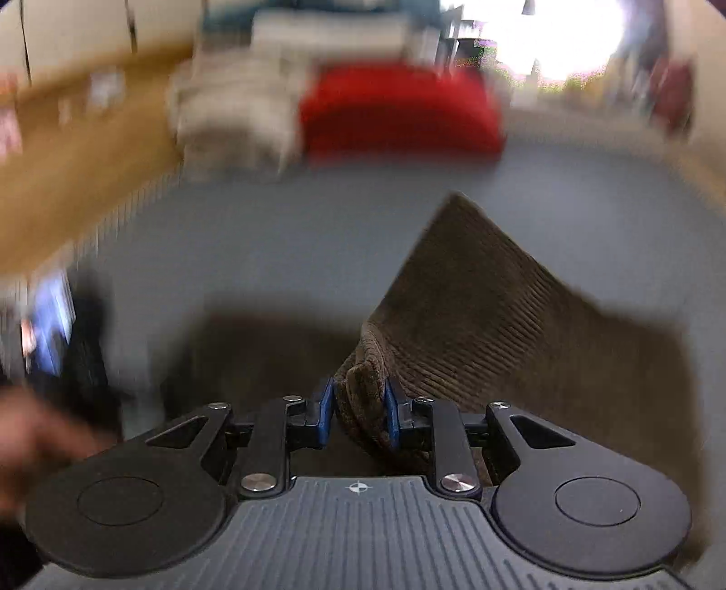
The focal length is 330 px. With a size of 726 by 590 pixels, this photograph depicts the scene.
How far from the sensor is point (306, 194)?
80.9cm

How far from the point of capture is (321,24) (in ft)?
2.475

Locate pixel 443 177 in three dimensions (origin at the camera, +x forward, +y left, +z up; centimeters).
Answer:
(77.5, -21.6, 30.6)

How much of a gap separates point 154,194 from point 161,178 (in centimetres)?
6.6

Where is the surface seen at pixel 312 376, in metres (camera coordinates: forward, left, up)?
(0.368, 0.048, -0.084)

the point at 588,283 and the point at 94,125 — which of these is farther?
the point at 94,125

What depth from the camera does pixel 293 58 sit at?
79.0cm

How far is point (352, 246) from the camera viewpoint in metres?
0.581

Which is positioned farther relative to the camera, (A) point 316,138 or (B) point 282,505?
(A) point 316,138

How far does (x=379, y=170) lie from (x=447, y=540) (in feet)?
2.992

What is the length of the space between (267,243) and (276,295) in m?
0.179

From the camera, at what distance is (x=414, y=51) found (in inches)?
29.31

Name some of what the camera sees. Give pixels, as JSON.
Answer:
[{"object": "pants", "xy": [477, 309]}]

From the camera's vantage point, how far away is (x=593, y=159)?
2.652 feet

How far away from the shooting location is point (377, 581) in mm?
34

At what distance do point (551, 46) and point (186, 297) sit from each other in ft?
5.833

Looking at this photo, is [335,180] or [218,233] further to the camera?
[335,180]

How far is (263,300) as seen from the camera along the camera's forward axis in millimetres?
499
